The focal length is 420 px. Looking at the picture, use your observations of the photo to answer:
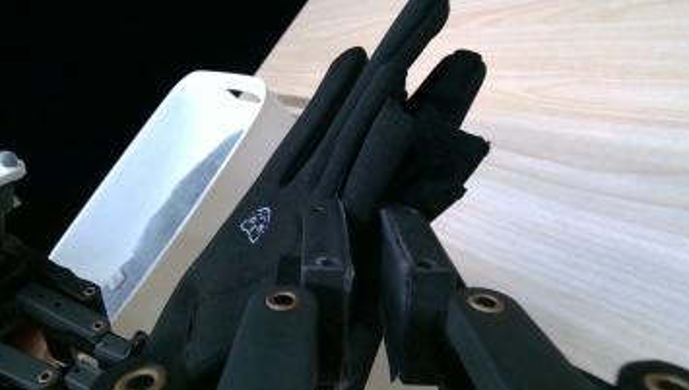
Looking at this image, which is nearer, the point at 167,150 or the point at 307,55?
the point at 167,150

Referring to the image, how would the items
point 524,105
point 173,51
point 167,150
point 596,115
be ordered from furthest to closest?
point 173,51 > point 167,150 > point 524,105 > point 596,115

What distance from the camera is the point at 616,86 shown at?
0.279 metres

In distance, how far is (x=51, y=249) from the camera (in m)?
0.963

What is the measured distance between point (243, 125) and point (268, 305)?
0.452 meters

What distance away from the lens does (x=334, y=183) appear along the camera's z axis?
11.5cm

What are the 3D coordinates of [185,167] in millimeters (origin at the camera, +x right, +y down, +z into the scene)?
(-190, -33, 492)

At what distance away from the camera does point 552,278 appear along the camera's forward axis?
0.240 meters

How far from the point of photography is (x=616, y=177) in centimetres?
25.0

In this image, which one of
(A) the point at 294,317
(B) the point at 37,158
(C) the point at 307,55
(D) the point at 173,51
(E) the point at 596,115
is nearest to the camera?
(A) the point at 294,317

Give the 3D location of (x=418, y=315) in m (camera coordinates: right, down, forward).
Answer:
(0.013, 0.021, 0.074)

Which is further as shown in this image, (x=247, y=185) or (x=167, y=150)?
(x=167, y=150)

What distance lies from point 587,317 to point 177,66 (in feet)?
3.442

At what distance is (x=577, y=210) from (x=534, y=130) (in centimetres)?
6.8

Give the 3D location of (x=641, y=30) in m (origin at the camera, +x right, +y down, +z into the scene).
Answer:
(0.195, -0.108, 0.290)

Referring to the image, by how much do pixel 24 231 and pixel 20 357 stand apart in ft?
3.145

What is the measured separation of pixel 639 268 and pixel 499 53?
0.663ft

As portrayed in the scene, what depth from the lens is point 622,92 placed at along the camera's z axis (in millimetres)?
275

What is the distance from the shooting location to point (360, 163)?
0.343 ft

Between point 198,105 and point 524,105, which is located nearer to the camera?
point 524,105

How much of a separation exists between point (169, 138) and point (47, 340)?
11.96 inches

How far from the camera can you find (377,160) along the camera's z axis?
0.100 m

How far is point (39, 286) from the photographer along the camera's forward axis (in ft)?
0.649
